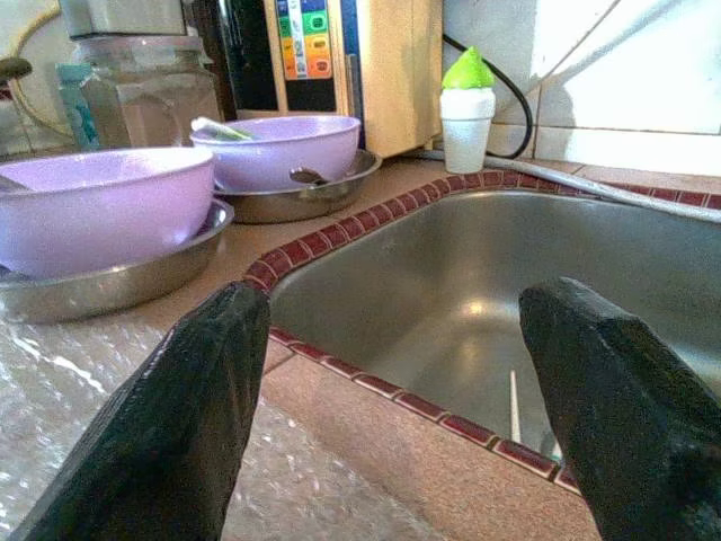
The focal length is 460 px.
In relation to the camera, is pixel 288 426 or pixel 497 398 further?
pixel 497 398

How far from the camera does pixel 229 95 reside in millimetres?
541

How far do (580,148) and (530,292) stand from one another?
438 millimetres

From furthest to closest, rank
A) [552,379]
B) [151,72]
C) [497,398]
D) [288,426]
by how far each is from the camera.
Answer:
1. [151,72]
2. [497,398]
3. [288,426]
4. [552,379]

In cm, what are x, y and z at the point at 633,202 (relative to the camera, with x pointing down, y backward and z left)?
(-5.1, -37.5, -22.7)

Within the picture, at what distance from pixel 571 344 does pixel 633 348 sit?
1.2 centimetres

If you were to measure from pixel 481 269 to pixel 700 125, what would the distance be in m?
0.231

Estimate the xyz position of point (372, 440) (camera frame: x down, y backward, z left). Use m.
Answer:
(0.057, -0.147, -0.004)

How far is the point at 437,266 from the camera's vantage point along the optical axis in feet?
1.442

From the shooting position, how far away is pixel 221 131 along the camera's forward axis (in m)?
0.314

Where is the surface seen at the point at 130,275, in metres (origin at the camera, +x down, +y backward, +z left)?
(0.006, -0.215, 0.110)

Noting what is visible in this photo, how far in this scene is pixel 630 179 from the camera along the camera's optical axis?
41.8 centimetres

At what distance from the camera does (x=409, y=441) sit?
147 mm

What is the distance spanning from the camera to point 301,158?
1.098ft

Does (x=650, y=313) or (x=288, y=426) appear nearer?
(x=288, y=426)

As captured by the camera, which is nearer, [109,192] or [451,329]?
[109,192]

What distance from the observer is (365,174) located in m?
0.354

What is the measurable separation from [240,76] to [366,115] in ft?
0.614

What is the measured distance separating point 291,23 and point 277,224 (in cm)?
22.9

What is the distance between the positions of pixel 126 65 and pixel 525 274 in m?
0.435

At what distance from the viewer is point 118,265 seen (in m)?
0.210

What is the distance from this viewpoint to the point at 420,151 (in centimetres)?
51.9

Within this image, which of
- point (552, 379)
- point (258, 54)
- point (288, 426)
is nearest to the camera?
point (552, 379)
